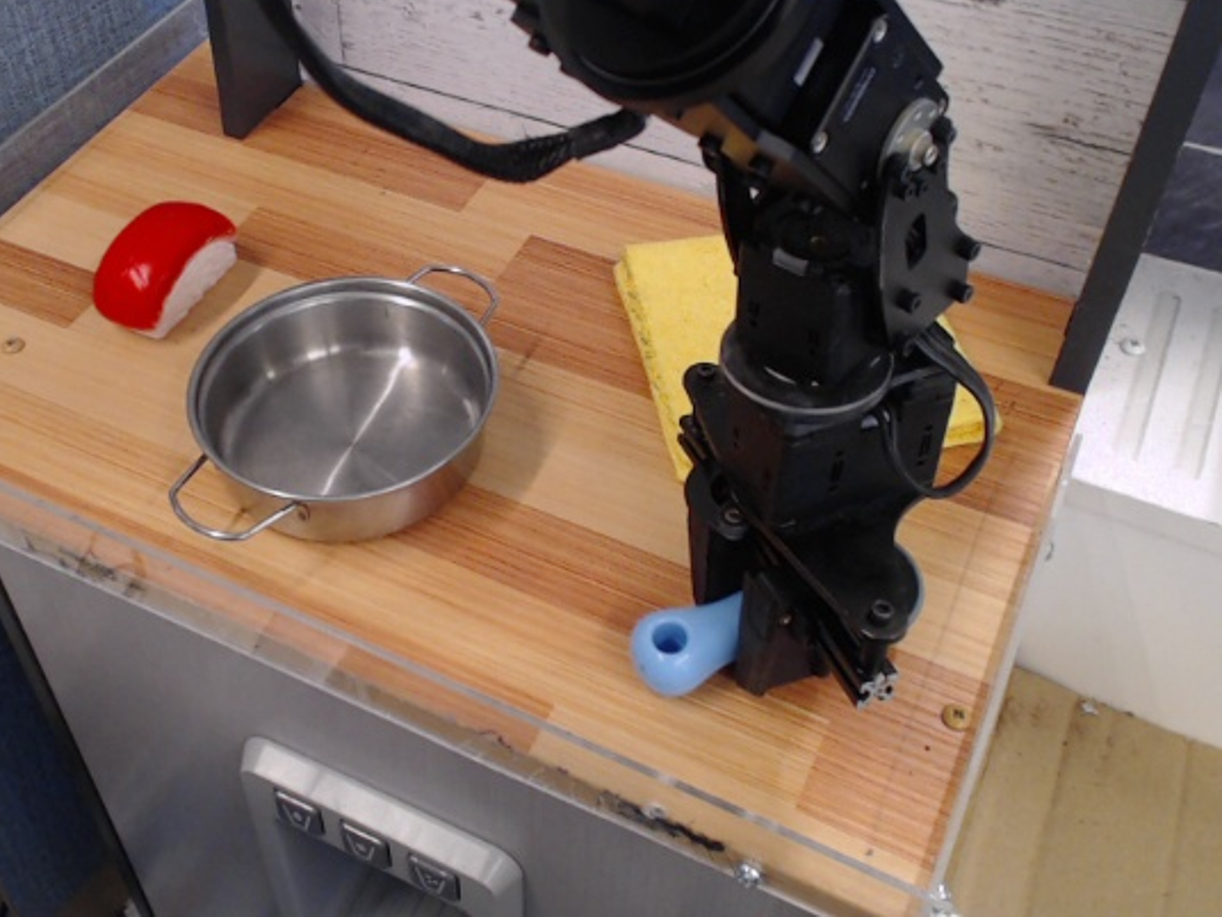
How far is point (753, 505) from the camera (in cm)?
35.0
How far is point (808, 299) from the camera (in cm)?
30.0
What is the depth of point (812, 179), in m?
0.253
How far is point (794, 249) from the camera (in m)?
0.299
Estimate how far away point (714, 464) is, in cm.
38.1
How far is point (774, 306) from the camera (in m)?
0.309
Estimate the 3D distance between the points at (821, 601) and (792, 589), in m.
0.008
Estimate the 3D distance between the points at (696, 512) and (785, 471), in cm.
5.8
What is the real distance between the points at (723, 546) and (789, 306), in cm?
10.4
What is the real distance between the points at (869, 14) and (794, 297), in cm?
7.0
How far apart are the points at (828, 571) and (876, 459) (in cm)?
3.0
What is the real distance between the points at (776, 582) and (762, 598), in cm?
0.5
